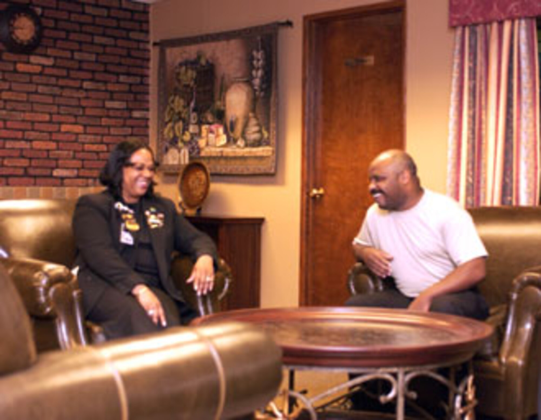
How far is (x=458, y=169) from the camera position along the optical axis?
5004mm

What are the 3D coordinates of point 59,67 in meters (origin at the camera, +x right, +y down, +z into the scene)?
(-1.56, -1.05, 6.58)

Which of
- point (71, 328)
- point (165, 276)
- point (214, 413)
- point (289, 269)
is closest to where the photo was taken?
point (214, 413)

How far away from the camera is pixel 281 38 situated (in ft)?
20.1

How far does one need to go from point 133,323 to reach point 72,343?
313 millimetres

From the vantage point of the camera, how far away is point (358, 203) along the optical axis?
5750mm

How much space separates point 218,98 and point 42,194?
1.46m

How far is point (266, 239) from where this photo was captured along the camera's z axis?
6211 millimetres

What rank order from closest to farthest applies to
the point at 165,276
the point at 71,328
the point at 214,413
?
the point at 214,413 → the point at 71,328 → the point at 165,276

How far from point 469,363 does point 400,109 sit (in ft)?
9.28

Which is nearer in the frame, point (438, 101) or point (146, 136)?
point (438, 101)

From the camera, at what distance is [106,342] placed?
4.89 ft

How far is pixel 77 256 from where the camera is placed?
3.97 metres

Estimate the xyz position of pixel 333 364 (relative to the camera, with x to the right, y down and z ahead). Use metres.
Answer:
(0.18, 0.43, 2.50)

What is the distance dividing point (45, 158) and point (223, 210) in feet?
4.45

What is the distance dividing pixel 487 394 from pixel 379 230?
3.09 feet

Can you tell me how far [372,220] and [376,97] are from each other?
186 centimetres

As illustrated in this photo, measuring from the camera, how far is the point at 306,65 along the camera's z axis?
5922 millimetres

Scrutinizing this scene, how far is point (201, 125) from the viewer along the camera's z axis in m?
6.59

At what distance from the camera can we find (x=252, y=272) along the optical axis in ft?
20.4

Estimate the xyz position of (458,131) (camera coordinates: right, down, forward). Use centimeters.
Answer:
(106, -44, 502)

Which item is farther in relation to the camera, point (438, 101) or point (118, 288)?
point (438, 101)

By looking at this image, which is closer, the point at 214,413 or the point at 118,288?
the point at 214,413
